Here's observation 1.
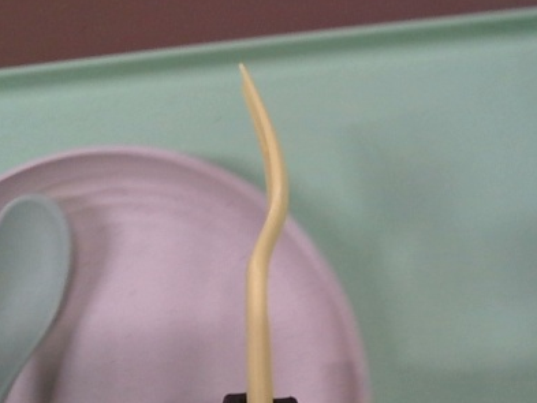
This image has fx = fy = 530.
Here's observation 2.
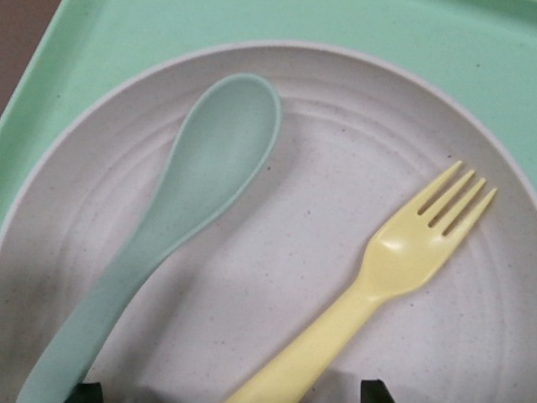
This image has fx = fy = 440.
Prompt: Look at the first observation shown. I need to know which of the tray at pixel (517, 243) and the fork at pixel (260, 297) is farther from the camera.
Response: tray

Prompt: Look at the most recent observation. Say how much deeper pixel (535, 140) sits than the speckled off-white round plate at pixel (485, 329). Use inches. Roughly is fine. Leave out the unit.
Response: 1

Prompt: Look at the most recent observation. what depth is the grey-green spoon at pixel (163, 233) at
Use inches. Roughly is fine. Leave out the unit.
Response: 6

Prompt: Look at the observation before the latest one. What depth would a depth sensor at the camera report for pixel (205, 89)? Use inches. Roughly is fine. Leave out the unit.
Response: 10

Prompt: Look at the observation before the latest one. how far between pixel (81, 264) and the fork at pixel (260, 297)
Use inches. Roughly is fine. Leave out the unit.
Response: 4

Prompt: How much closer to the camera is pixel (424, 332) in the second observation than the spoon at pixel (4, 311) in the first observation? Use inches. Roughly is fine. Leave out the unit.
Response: 2

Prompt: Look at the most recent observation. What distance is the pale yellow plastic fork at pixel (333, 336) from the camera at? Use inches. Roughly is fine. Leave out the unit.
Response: 6

